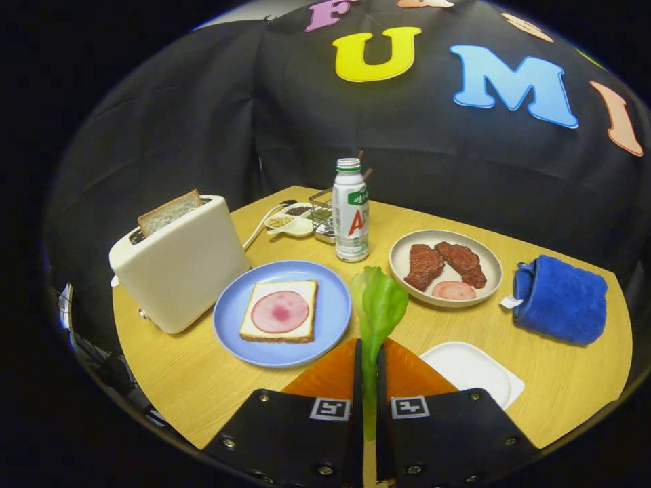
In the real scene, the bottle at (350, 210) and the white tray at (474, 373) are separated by 33 cm, point to point.
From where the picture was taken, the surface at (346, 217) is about 36 cm away.
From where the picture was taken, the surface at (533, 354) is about 15 cm away.
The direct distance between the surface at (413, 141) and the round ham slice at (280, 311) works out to 59 cm.
